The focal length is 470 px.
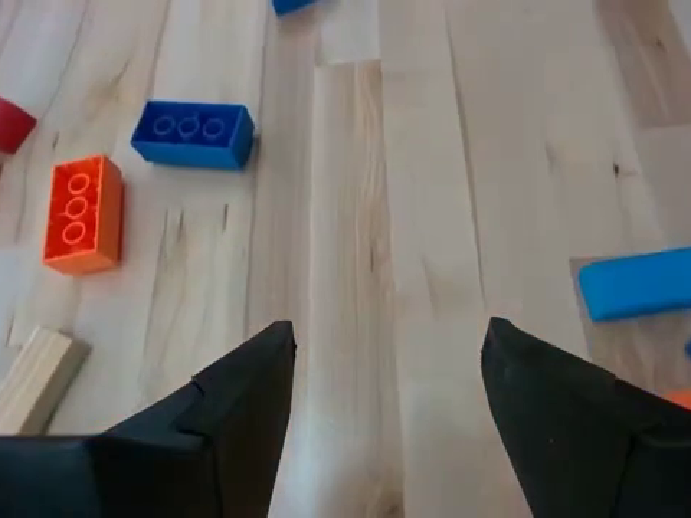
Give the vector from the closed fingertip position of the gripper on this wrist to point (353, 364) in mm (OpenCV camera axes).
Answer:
(-6, 31, 114)

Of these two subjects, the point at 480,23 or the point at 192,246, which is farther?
the point at 480,23

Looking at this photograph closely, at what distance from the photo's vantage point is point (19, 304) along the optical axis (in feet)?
0.86

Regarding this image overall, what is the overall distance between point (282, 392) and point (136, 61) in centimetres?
32.1

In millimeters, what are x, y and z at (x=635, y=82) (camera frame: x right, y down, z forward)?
(166, -101, 267)

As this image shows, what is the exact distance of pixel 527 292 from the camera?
0.23 metres

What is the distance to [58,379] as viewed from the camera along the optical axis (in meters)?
0.23

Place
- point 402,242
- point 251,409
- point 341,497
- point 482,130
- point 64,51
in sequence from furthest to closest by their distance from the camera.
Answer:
point 64,51
point 482,130
point 402,242
point 341,497
point 251,409

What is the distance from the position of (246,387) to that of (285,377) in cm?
2.4

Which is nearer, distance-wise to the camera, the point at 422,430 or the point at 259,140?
the point at 422,430

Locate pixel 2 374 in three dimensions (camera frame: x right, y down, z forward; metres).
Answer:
(-0.185, 0.062, 0.246)

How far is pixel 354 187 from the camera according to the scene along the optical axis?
26.3cm

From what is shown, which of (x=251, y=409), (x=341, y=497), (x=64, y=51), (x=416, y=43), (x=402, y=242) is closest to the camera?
(x=251, y=409)

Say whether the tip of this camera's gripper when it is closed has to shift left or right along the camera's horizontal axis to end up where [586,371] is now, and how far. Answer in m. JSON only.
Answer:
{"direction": "right", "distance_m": 0.031}

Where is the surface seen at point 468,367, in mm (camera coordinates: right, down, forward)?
(57, 50, 216)

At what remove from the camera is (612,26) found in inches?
11.23

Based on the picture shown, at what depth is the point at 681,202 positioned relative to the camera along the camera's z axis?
0.769 feet

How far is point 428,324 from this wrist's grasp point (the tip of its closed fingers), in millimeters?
122

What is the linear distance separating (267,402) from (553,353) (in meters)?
0.05

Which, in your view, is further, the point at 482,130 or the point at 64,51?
the point at 64,51

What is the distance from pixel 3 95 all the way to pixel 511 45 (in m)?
0.35

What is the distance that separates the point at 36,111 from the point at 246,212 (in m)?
0.19

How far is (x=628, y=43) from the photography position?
0.28 m

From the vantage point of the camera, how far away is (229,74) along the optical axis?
1.024ft

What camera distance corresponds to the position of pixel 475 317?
0.737ft

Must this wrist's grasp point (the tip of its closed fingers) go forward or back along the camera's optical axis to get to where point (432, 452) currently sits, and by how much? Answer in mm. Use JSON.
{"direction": "forward", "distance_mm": 94}

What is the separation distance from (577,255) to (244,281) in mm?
171
